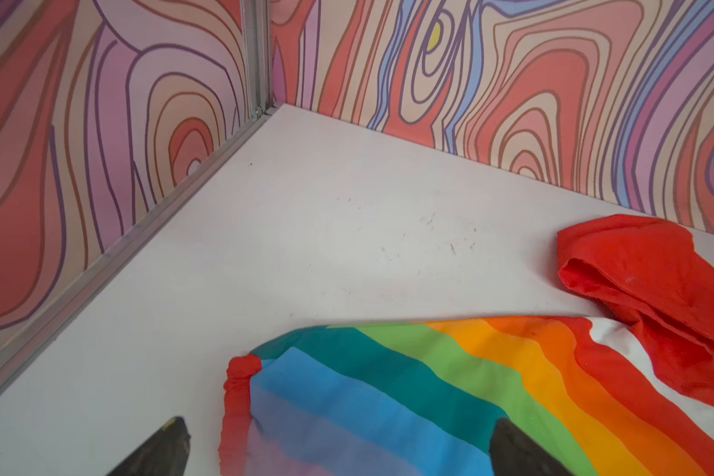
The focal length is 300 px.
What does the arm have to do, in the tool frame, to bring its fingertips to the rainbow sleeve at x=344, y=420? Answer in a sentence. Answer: It's 0.9 cm to the right, 10.8 cm down and 8.8 cm forward in the gripper's frame.
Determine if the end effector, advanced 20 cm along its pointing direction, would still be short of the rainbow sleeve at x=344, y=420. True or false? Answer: False
